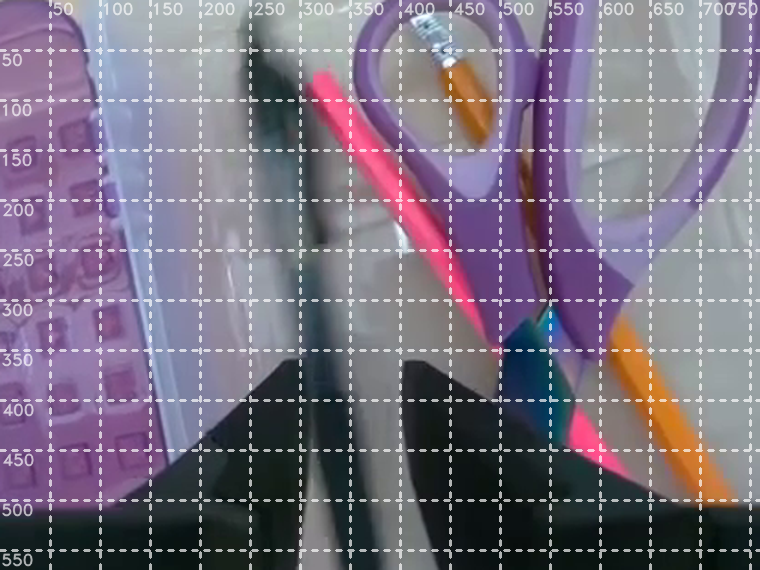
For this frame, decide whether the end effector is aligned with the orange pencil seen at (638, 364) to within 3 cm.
No.
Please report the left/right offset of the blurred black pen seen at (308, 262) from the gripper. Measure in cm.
Left by 0.9 cm.
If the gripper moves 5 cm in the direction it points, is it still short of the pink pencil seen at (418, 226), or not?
No.
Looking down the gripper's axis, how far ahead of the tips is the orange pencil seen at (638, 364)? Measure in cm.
Roughly 1.8 cm.
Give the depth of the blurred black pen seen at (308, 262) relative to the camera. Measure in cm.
Roughly 14.5 cm.
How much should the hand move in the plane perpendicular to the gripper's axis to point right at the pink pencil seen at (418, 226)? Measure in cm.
Right by 1.5 cm / up by 2.3 cm.
